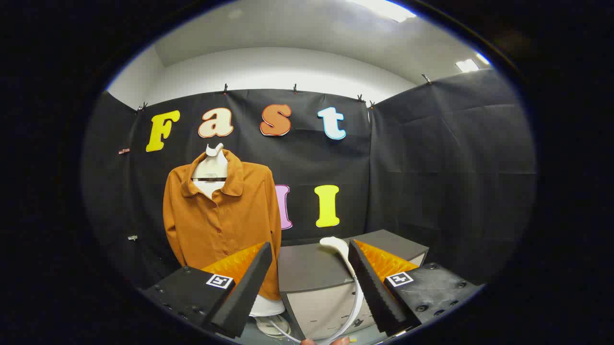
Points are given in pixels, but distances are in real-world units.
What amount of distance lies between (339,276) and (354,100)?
1.363m

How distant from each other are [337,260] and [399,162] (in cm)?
82.9

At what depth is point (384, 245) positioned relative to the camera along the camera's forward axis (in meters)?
0.532

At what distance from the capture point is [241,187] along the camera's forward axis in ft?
1.501

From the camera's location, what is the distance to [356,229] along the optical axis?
1.083 m

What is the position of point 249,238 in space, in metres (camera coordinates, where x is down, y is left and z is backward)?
(0.223, 0.198, -0.448)

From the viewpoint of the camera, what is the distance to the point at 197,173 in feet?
1.432

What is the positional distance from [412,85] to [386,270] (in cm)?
260.4

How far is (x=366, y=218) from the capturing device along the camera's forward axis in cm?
111.6

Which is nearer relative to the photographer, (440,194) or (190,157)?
(440,194)

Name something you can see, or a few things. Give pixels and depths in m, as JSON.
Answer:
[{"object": "grey worktop", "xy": [307, 268], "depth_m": 0.431}]

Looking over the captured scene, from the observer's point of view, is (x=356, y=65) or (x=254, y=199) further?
(x=356, y=65)

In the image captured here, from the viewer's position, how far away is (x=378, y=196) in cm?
107.8

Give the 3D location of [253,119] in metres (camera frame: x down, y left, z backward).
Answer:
(-0.429, 0.361, -0.880)

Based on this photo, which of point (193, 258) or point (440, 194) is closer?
point (193, 258)

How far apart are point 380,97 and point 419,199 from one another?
1.158m

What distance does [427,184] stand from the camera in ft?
2.469

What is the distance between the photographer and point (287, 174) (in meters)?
0.940
